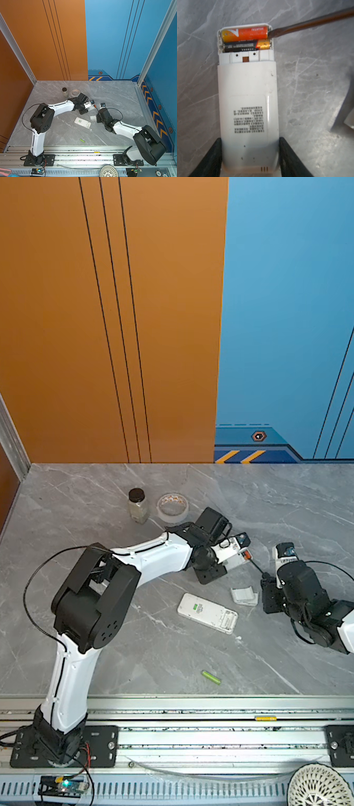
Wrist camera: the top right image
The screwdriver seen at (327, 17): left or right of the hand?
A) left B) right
B
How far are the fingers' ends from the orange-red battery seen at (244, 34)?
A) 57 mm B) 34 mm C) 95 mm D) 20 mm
C
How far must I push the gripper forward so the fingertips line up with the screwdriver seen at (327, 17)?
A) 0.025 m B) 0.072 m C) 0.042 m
C
